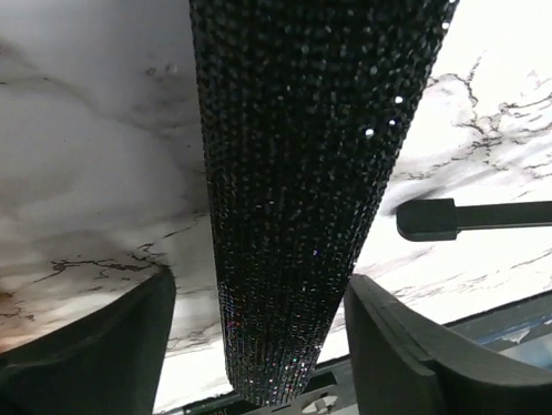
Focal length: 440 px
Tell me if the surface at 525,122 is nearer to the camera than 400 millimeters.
Yes
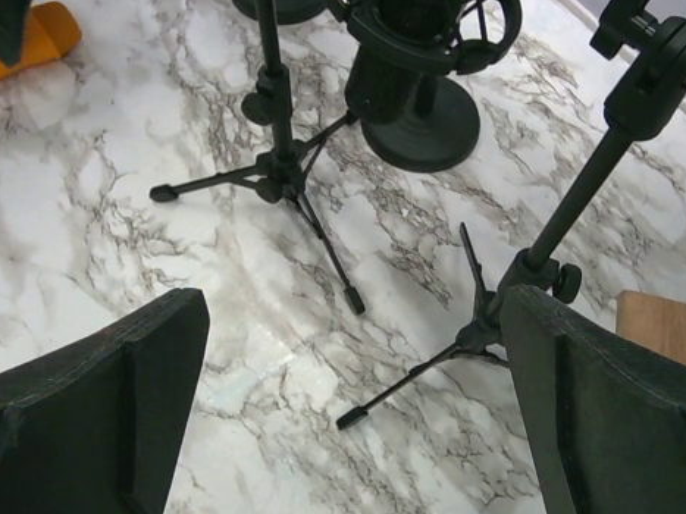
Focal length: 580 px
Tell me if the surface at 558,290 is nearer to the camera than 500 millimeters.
Yes
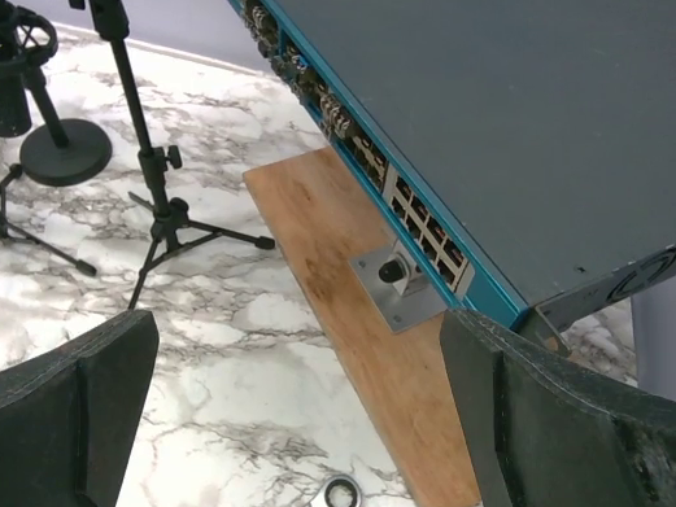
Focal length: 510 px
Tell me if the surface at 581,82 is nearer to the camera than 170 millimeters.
No
